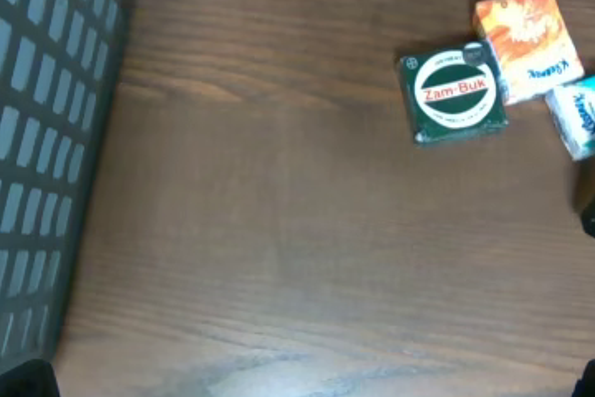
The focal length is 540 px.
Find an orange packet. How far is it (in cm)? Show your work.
Pixel: (518, 17)
Edges: (496, 54), (564, 26)
Apparent span = √((564 - 496)² + (54 - 26)²) = 74 px
Real span ≈ 4.9 cm
Distance = focal length · real span / apparent span = 540 · 4.9 / 74 = 35.8 cm
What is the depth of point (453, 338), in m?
0.38
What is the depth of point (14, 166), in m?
0.28
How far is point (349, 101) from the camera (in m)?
0.40
